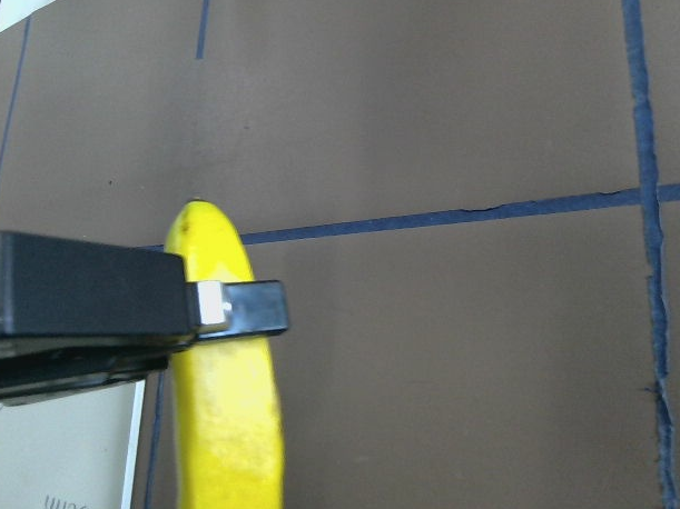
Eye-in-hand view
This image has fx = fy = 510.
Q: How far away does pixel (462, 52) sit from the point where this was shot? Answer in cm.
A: It's roughly 37.1 cm from the lens.
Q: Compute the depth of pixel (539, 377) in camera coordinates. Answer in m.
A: Its depth is about 0.308 m.
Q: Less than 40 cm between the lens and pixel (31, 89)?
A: no
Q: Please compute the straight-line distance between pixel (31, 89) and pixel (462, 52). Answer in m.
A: roughly 0.595 m
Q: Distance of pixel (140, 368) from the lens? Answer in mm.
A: It's 171 mm away.
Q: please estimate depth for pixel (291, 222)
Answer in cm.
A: Roughly 42.4 cm from the viewpoint.
